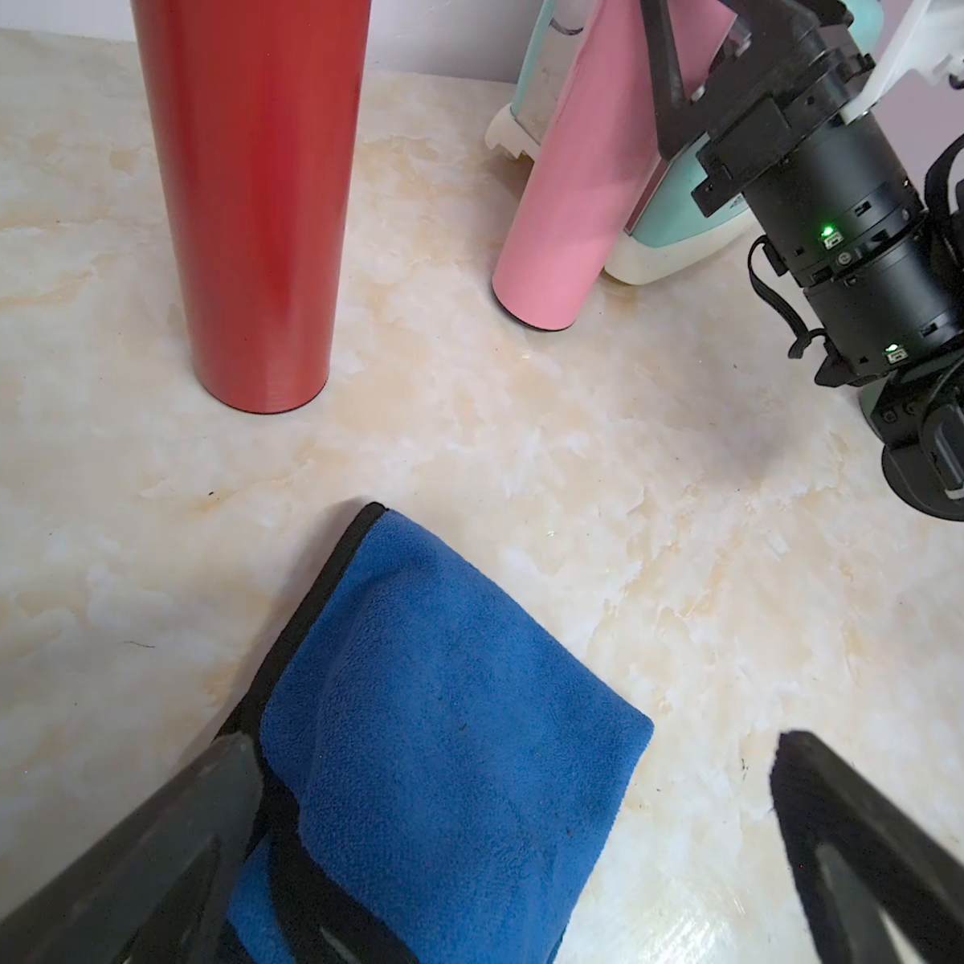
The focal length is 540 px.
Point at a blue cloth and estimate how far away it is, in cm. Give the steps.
Position in the image: (451, 751)
Edges: (304, 640), (585, 883)
Apparent size = √((585 - 304)² + (883 - 640)²) = 371 px
Actual size ≈ 13.4 cm
Distance = focal length · actual size / apparent size = 540 · 13.4 / 371 = 19.5 cm
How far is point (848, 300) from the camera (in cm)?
24.4
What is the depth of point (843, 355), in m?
0.266
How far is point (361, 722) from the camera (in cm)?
18.1
